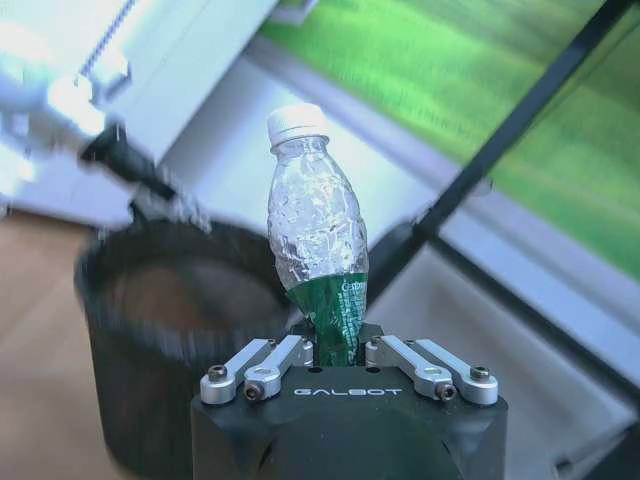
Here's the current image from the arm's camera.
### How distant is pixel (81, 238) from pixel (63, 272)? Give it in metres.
0.192 metres

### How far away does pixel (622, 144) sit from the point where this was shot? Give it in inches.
32.9 inches

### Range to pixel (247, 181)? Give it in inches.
47.3 inches

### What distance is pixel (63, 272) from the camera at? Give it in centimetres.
88.5 centimetres

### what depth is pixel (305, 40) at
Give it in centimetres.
120.1 centimetres

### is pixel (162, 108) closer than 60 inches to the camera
yes

